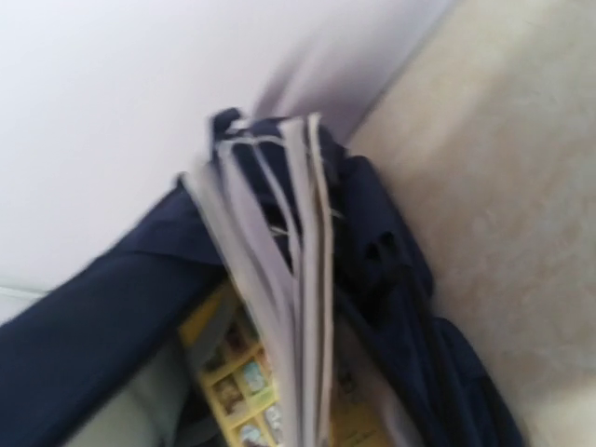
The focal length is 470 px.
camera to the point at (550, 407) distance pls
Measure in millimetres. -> 216 mm
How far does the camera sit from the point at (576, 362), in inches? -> 8.2 in
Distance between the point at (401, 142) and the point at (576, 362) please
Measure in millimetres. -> 249 mm
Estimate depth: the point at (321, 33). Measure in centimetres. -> 44.7 cm
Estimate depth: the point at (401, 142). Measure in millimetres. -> 410 mm
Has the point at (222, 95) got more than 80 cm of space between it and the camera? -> no
